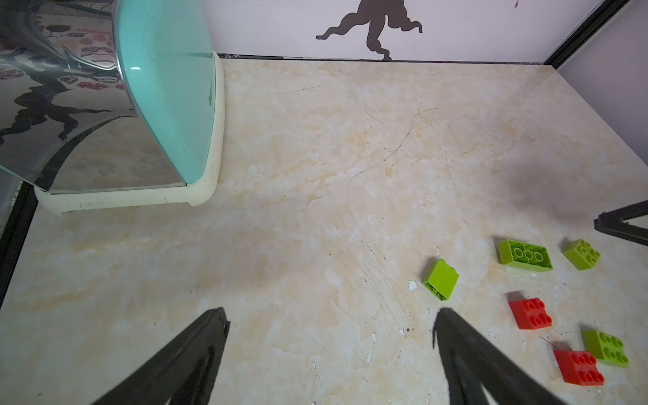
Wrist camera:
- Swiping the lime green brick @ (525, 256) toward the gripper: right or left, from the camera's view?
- Left.
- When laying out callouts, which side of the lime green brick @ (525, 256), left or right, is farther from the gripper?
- Right.
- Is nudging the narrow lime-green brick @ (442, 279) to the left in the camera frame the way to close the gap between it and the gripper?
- Yes.
